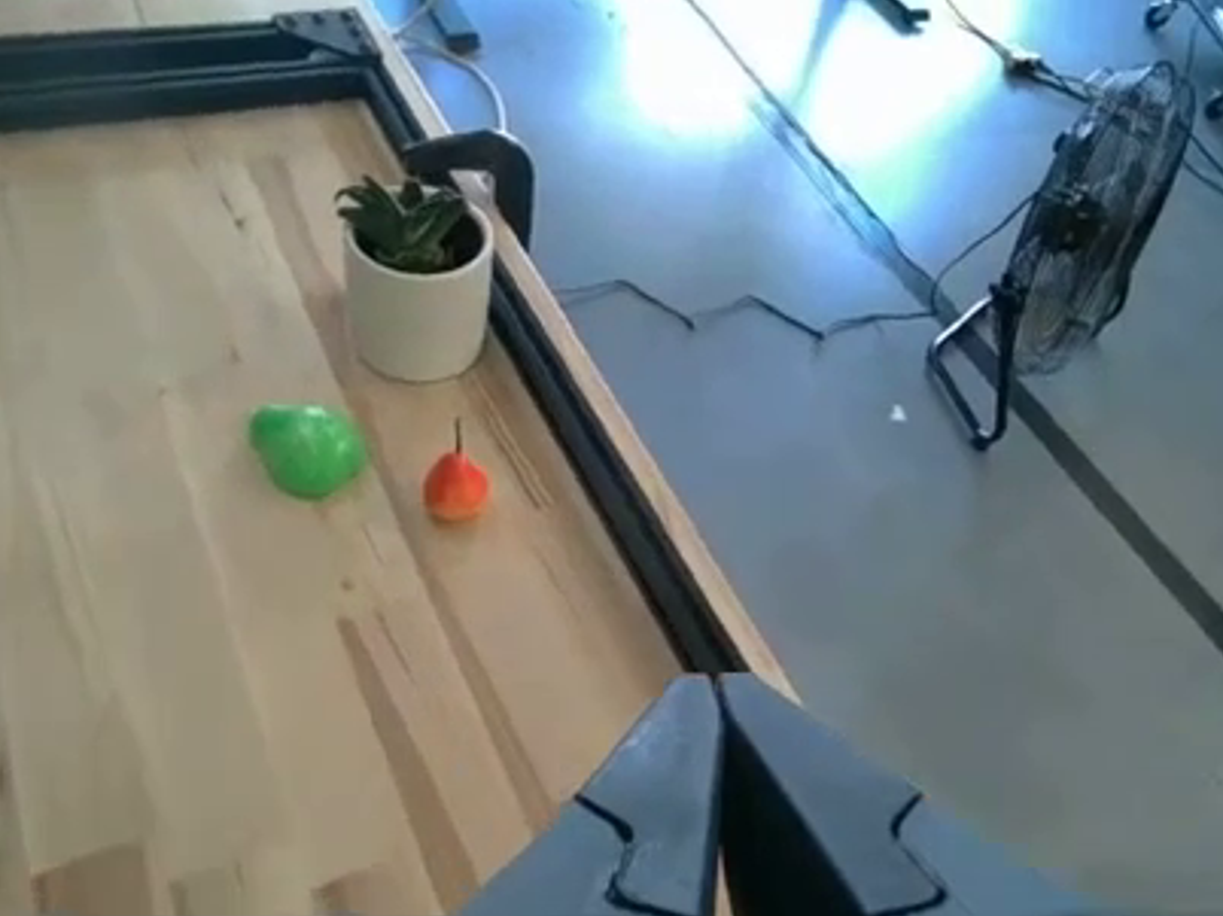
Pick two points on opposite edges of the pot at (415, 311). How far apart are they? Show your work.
Actual size ≈ 7.2 cm
Edge pixels: (348, 295), (488, 295)
Apparent size = 488 - 348 = 140 px
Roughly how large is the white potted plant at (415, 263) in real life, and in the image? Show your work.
Actual size ≈ 10.4 cm
Edge pixels: (415, 181), (415, 381)
Apparent size = 381 - 181 = 200 px
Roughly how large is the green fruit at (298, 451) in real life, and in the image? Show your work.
Actual size ≈ 5.1 cm
Edge pixels: (257, 451), (363, 451)
Apparent size = 363 - 257 = 106 px
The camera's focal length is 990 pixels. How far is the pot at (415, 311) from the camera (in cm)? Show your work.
Depth = focal length · actual size / apparent size = 990 · 7.2 / 140 = 50.9 cm
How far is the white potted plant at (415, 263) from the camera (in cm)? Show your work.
Depth = focal length · actual size / apparent size = 990 · 10.4 / 200 = 51.5 cm
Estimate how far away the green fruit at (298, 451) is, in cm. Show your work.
Depth = focal length · actual size / apparent size = 990 · 5.1 / 106 = 47.6 cm
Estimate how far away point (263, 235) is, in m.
0.586
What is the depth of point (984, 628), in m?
1.629
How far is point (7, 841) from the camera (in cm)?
36.6
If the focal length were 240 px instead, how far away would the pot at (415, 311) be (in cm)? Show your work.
Depth = focal length · actual size / apparent size = 240 · 7.2 / 140 = 12.3 cm
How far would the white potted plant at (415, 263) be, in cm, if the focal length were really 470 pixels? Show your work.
Depth = focal length · actual size / apparent size = 470 · 10.4 / 200 = 24.4 cm
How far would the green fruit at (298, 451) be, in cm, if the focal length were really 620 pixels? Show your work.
Depth = focal length · actual size / apparent size = 620 · 5.1 / 106 = 29.8 cm
